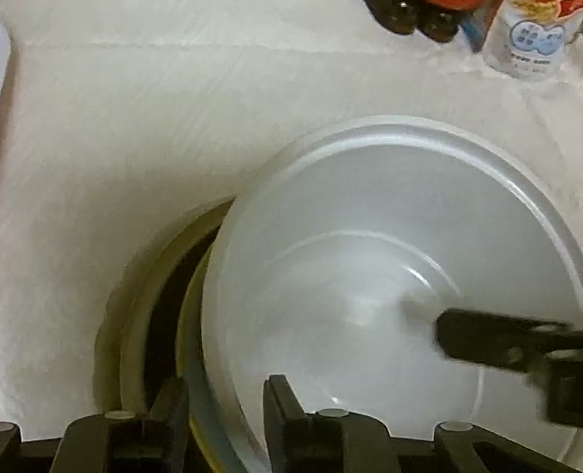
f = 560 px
depth check: point (55, 257) beyond point (125, 115)? Reply YES or NO.
NO
So how far away from us is point (43, 231) in this picture? Give it in centimetres. A rough figure will do. Tell me briefly.
About 27 cm from the camera.
Depth estimate for point (51, 305), please. Give it in centimetres. A rough figure will do. Tell me briefly.
Somewhere near 26 cm.
depth of point (208, 89)
Give it in centimetres. A rough figure will do. Tell me briefly.
Somewhere near 35 cm.
Measure point (347, 111) to point (55, 257), straight line. Give it in centimetres. A rough figure will do. Answer in a sentence.
It's about 22 cm.
What is the depth value of point (50, 247)? Give it in centimetres. A rough figure will do. Tell me briefly.
About 27 cm.
distance from camera to point (347, 111)? Give it in centimetres. A rough figure will do. Answer in a sentence.
That's 39 cm.
